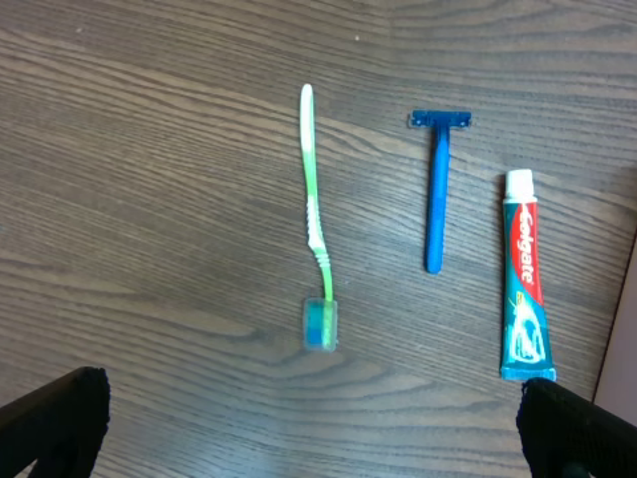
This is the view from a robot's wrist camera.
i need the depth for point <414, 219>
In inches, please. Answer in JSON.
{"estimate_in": 12.3}
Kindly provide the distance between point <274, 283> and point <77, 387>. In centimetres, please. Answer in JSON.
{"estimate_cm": 23.2}
